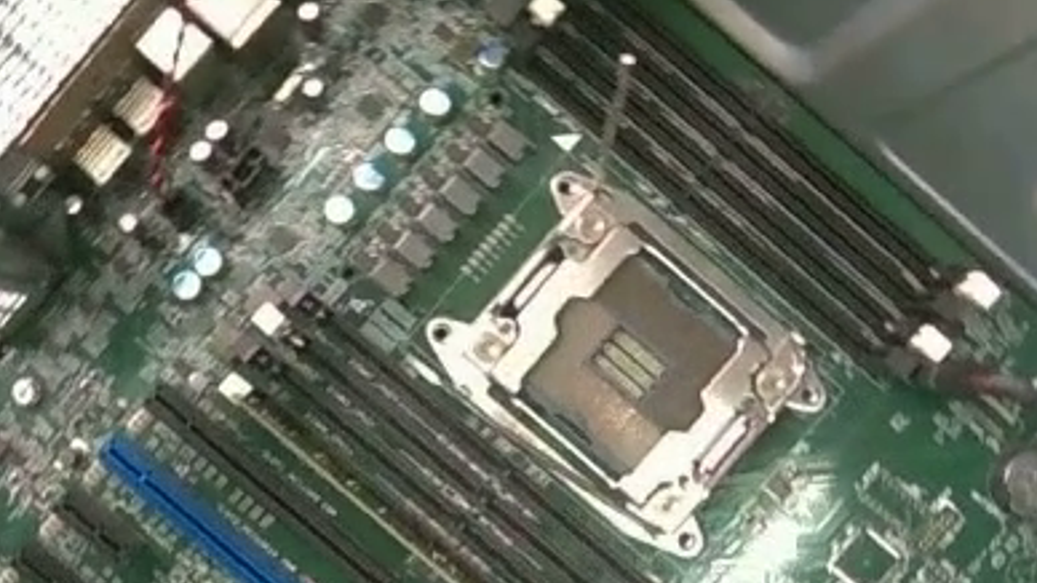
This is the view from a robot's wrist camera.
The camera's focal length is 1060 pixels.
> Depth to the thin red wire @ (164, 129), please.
Maybe 30.2 centimetres.
